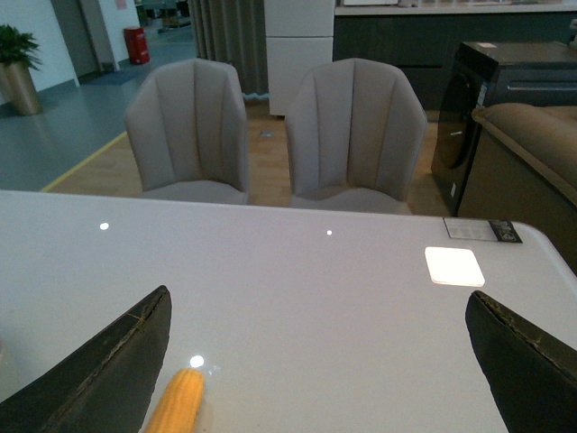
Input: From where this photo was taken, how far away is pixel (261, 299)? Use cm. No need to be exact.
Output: 57
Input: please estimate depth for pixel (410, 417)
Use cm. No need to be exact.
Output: 41
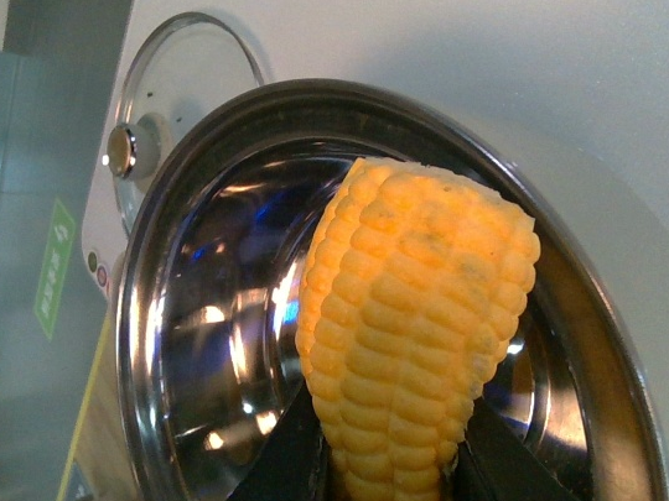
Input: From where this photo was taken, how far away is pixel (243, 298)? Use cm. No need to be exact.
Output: 28
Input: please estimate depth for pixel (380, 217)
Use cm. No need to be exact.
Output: 7
